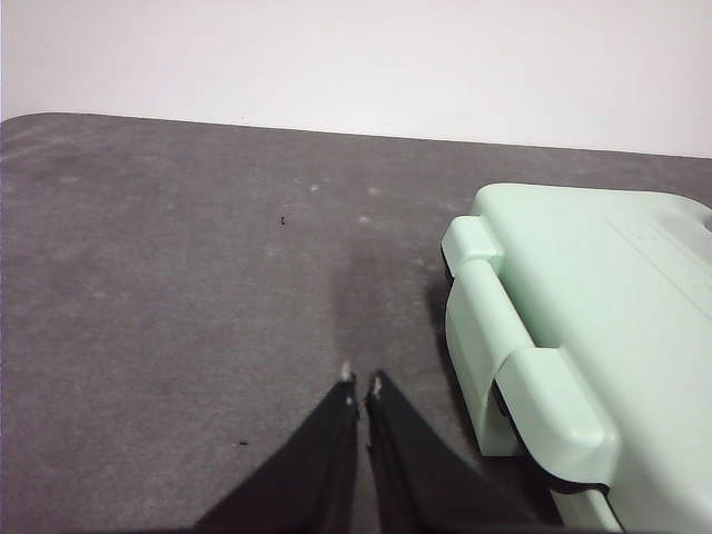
Q: Which has the larger distance to the camera, the spot at (x=17, y=407) or the grey mat at (x=189, y=289)?
A: The grey mat at (x=189, y=289) sits farther back.
Q: Tell me the distance from the viewpoint to the spot at (x=645, y=317).
A: Approximately 22.2 cm.
Q: Less than 20 cm between the lens and the spot at (x=313, y=347)? (yes/no)
A: no
Q: Distance from the spot at (x=645, y=317) to the spot at (x=17, y=407)?
A: My estimate is 30.6 cm.
